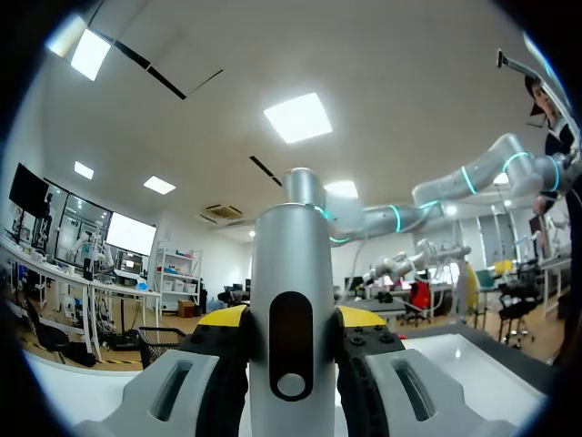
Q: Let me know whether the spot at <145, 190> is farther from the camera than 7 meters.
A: No.
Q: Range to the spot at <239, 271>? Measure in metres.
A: About 5.79 meters.
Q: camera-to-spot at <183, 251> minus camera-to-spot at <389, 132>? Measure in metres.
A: About 2.36 meters.
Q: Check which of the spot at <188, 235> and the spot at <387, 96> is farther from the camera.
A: The spot at <188, 235>.
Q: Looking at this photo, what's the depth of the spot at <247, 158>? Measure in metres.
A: About 2.59 meters.
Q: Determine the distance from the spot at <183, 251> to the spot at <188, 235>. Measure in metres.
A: About 0.48 meters.
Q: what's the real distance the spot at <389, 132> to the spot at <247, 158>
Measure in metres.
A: About 1.96 meters.
